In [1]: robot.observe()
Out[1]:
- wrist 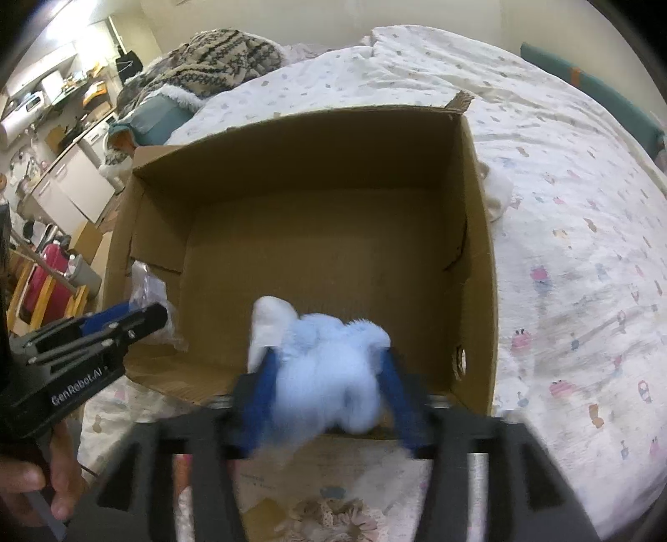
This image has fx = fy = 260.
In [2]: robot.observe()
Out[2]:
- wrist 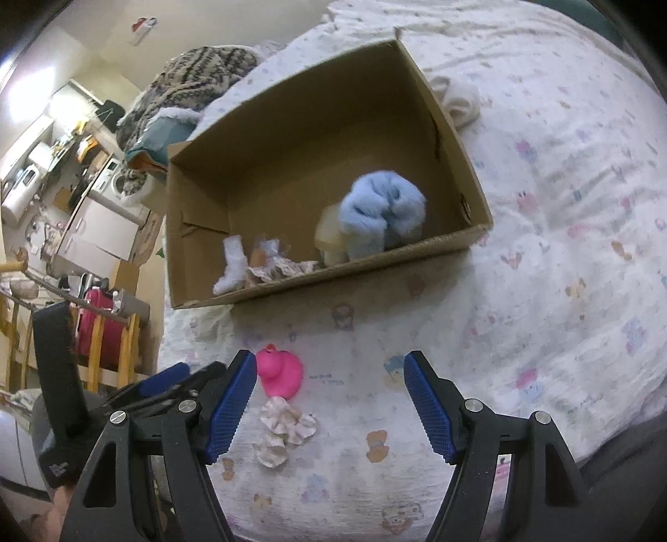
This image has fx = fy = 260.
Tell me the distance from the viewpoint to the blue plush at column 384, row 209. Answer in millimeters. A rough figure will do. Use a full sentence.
From the viewpoint of this photo, the blue plush at column 384, row 209 is 185 mm away.
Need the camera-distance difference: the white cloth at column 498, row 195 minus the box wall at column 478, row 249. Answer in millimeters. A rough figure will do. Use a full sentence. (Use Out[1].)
From the viewpoint, the white cloth at column 498, row 195 is farther than the box wall at column 478, row 249 by approximately 82 mm.
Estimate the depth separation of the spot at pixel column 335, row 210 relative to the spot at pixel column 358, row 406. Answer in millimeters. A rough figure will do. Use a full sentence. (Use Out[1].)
From the camera, the spot at pixel column 335, row 210 is more distant than the spot at pixel column 358, row 406 by 127 mm.
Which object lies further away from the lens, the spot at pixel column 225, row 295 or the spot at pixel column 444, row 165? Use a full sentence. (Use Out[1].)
Of the spot at pixel column 225, row 295 and the spot at pixel column 444, row 165, the more remote from the camera is the spot at pixel column 225, row 295.
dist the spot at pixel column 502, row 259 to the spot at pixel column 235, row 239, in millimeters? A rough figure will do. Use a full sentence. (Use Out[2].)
A string stretched from the spot at pixel column 502, row 259 to the spot at pixel column 235, row 239 would measure 283 mm.
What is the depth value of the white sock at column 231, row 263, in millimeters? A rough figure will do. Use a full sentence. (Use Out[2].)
The distance between the lens and the white sock at column 231, row 263 is 288 mm.
